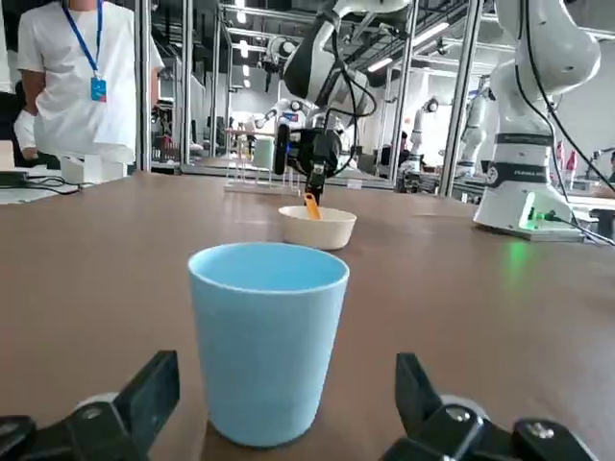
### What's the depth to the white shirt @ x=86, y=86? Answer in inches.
57.3

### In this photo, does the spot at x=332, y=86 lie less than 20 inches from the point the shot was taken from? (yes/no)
No.

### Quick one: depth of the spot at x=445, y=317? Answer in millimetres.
347

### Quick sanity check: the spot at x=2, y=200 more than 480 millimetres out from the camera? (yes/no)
Yes.

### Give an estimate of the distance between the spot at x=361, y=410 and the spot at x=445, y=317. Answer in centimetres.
17.0

